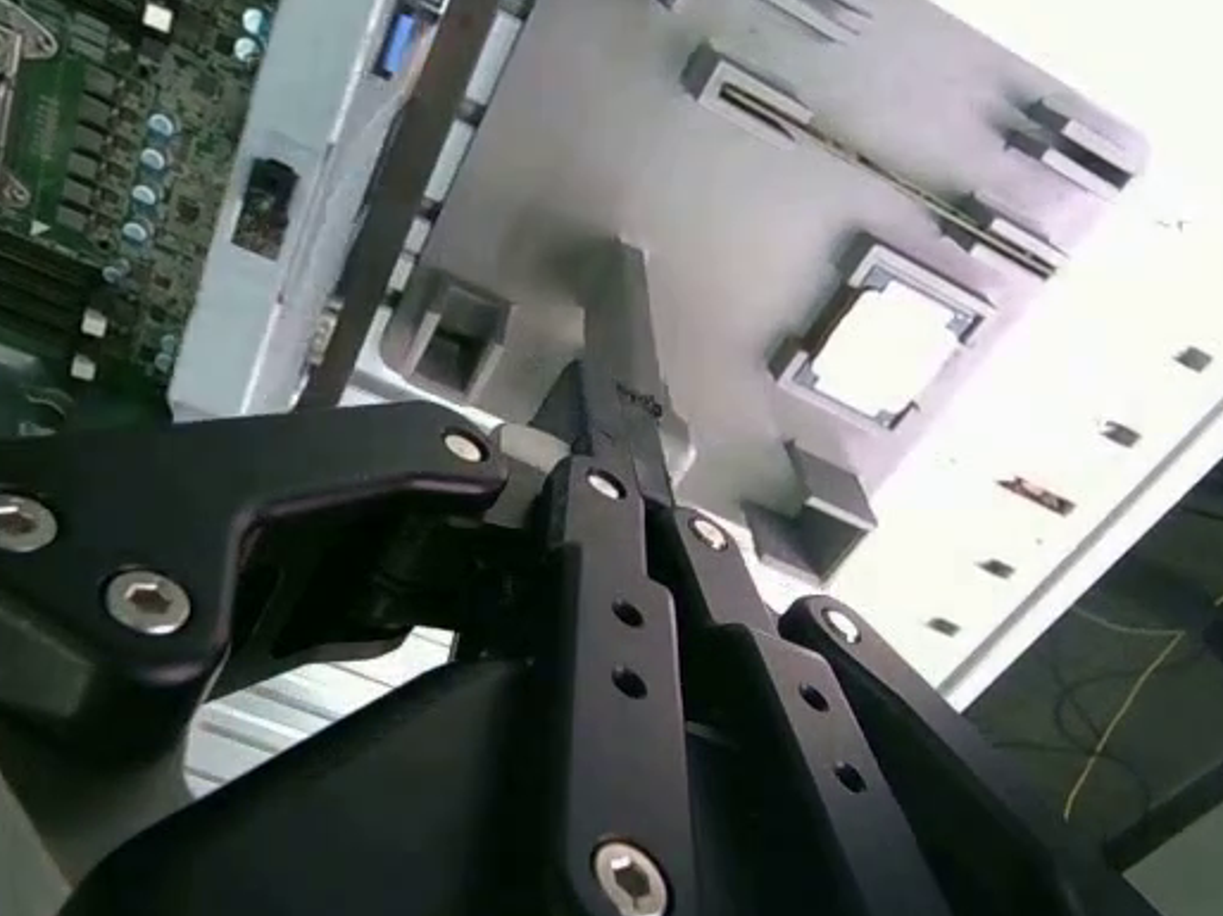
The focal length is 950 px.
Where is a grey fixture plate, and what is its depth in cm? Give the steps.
Location: (596, 148)
Edges: (499, 81), (973, 365)
Apparent span = sqrt((973 - 499)^2 + (365 - 81)^2) = 553 px
Actual span ≈ 21.3 cm
Depth = focal length * actual span / apparent span = 950 * 21.3 / 553 = 36.6 cm
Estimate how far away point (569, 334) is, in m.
0.374
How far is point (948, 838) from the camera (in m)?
0.099
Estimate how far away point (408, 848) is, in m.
0.068
